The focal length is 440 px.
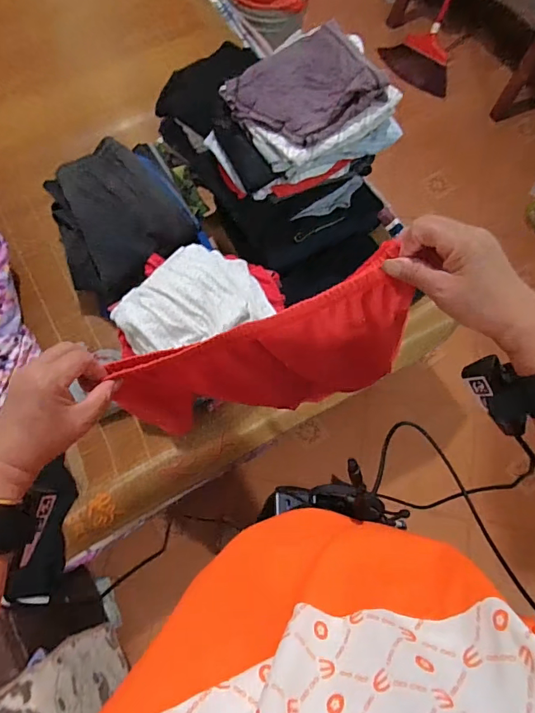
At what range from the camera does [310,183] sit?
2.932ft

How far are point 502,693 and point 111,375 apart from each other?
13.99 inches

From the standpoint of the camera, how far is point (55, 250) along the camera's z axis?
1.07 metres

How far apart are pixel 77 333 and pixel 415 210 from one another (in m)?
1.11

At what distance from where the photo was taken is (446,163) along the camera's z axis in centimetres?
195.6

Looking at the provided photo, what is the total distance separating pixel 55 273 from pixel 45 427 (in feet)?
2.71

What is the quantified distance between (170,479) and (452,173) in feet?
5.89

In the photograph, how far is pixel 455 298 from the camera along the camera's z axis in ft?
1.15

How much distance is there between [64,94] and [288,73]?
0.83 meters

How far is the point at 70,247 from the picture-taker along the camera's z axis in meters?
0.97

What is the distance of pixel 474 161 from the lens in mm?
1920

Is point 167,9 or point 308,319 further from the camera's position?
point 167,9

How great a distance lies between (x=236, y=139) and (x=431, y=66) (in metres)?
1.42

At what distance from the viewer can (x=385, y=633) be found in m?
0.26

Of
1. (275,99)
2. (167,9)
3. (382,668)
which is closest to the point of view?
(382,668)

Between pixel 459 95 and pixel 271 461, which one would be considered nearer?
pixel 271 461

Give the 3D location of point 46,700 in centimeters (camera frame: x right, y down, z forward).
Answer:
(-39.3, 61.3, 75.8)

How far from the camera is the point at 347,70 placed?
80.0 cm

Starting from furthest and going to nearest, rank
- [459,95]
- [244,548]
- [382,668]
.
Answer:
[459,95]
[244,548]
[382,668]

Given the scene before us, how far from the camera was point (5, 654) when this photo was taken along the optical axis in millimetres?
765

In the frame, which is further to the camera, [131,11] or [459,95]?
[459,95]

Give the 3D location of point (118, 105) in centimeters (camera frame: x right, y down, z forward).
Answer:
(-42.1, -70.7, 124.7)

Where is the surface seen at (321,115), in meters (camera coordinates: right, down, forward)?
(0.095, -0.432, 0.800)
